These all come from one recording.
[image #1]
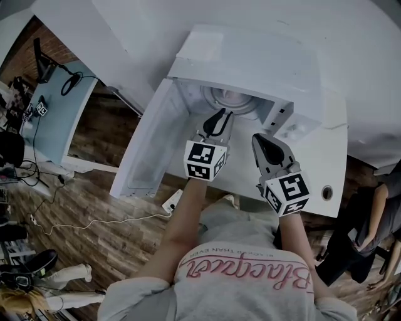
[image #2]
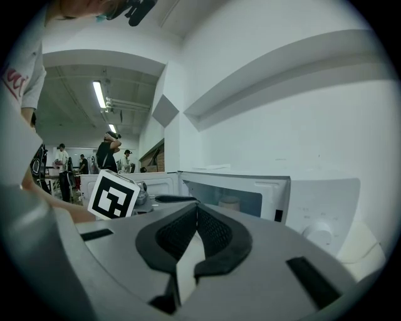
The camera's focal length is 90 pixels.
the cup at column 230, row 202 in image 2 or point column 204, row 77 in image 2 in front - the cup at column 230, row 202 in image 2
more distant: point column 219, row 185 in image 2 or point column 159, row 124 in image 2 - point column 159, row 124 in image 2
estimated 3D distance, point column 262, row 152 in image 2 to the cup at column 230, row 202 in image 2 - 31.3 cm
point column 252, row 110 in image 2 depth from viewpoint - 45.5 cm
